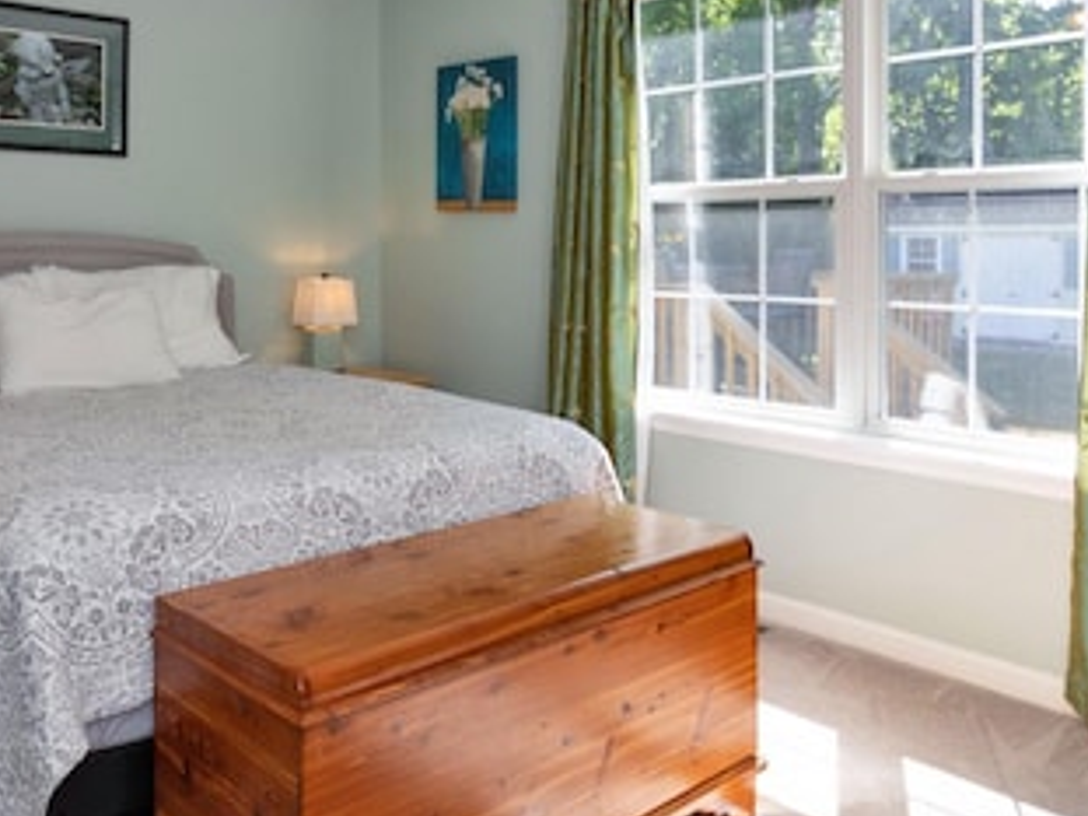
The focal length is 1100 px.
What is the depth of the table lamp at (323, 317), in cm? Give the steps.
Opposite edges: (340, 273), (340, 371)
True span ≈ 39.8 cm
Span in the image = 371 - 273 = 98 px
Depth = focal length · true span / span in the image = 1100 · 39.8 / 98 = 446.7 cm
